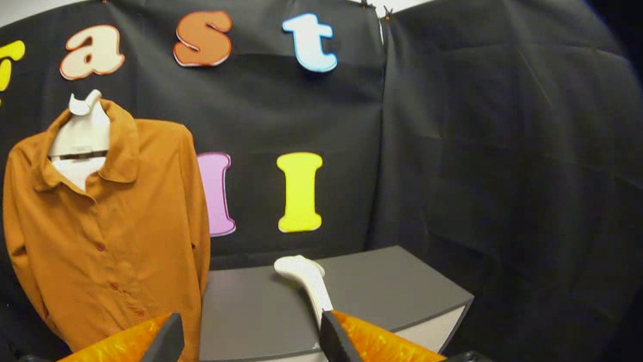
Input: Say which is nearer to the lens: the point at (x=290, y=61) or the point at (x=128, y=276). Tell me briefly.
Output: The point at (x=128, y=276), I think.
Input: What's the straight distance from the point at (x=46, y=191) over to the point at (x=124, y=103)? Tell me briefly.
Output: approx 50.8 centimetres
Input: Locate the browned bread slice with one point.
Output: I don't see a browned bread slice.
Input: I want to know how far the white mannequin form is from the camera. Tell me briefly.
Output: I'd say 37.8 centimetres.
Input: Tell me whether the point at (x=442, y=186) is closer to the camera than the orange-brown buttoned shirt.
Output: no
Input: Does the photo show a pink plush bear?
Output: no
